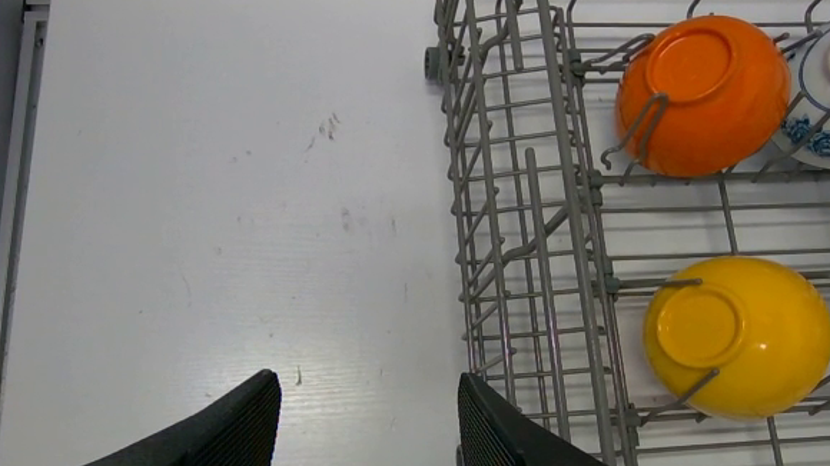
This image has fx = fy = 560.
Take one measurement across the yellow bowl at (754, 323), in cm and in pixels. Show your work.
Real size ≈ 10.5 cm
Edges: (739, 256), (739, 419)
Apparent size = 419 - 256 = 163 px
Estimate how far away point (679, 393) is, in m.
0.365
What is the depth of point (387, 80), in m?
0.494
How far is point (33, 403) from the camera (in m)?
0.416
